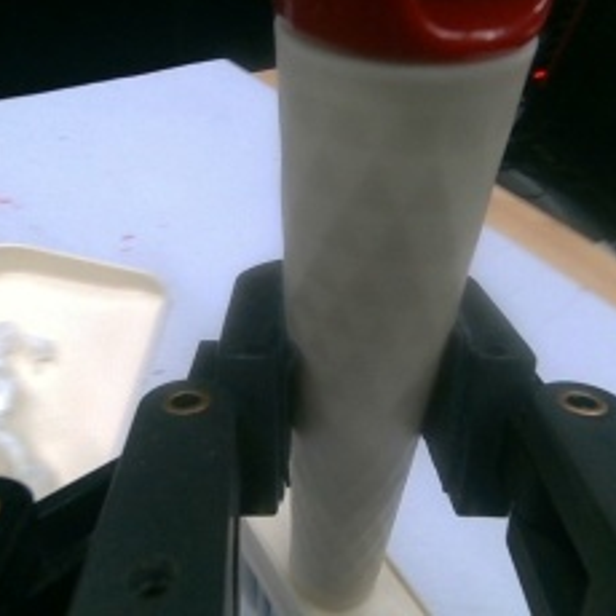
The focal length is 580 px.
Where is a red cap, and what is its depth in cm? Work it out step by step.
Position in the image: (413, 9)
Edges: (285, 18), (545, 18)
Apparent size = 545 − 285 = 260 px
Real size ≈ 2.4 cm
Distance = focal length × real size ÷ apparent size = 580 × 2.4 ÷ 260 = 5.4 cm
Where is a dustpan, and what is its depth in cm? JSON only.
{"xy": [44, 306], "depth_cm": 29.7}
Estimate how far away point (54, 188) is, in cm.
37.2
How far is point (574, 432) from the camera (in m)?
0.065
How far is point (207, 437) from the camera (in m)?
0.065
